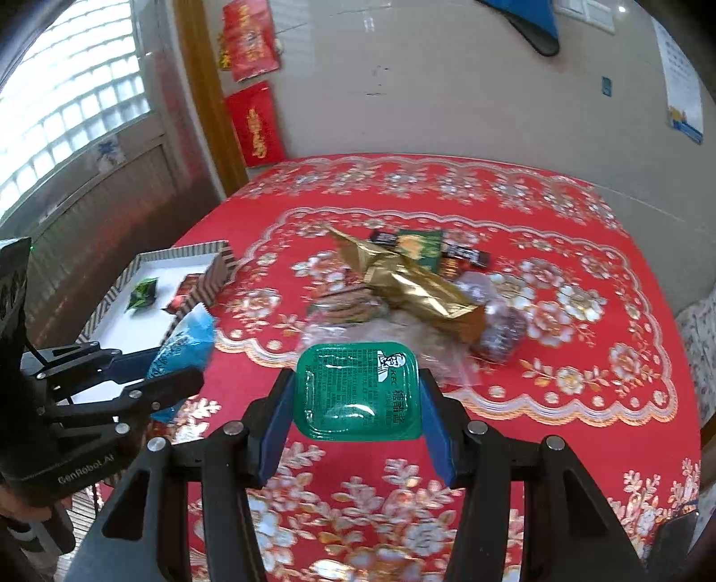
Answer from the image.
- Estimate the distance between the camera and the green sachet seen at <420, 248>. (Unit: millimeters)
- about 265mm
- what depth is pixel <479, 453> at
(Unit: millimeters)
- about 62mm
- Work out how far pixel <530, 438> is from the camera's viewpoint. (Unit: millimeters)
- about 155mm
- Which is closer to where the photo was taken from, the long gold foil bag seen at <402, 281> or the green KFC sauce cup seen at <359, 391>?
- the green KFC sauce cup
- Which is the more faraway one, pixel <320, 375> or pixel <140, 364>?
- pixel <140, 364>
